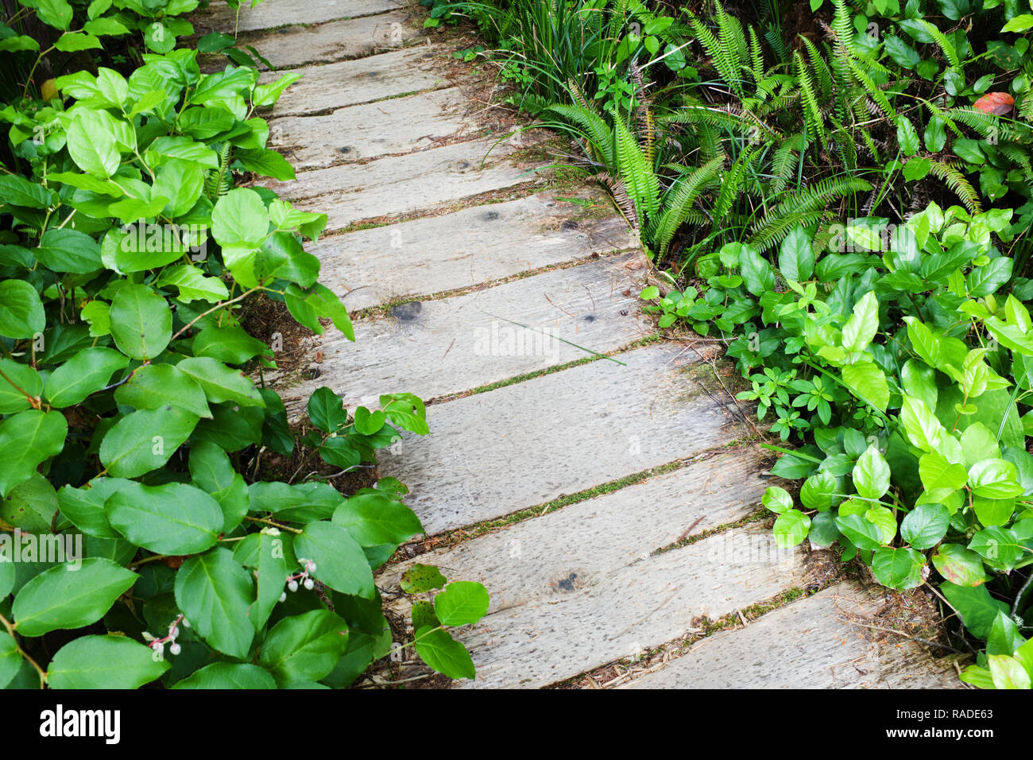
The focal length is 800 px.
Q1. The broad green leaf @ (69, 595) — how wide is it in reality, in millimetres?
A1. approximately 57 mm

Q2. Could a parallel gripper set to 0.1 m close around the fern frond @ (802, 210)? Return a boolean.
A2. true

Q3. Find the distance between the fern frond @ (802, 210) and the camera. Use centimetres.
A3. approximately 147.3 cm

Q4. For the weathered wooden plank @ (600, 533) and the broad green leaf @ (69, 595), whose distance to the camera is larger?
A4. the weathered wooden plank

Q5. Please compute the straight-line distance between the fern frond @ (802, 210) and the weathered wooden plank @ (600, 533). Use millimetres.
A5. approximately 753 mm

